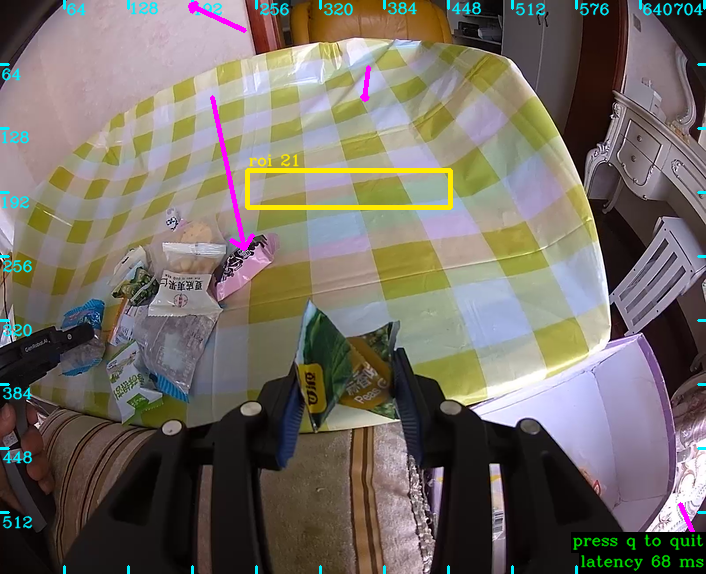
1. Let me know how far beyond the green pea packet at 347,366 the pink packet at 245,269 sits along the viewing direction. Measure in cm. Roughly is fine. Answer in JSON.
{"answer_cm": 13}
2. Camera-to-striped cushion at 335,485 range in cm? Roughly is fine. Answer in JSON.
{"answer_cm": 13}
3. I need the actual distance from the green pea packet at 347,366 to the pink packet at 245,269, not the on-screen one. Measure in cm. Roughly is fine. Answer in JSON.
{"answer_cm": 17}
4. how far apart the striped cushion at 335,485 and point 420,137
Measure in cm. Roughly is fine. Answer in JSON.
{"answer_cm": 41}
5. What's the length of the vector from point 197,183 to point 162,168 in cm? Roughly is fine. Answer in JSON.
{"answer_cm": 16}
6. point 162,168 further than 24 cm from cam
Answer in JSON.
{"answer": true}
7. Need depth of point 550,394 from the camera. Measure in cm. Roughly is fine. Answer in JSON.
{"answer_cm": 27}
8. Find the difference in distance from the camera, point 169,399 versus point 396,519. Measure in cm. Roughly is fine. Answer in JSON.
{"answer_cm": 6}
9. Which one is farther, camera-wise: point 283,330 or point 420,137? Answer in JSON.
{"answer": "point 420,137"}
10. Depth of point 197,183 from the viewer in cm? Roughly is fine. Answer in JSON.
{"answer_cm": 37}
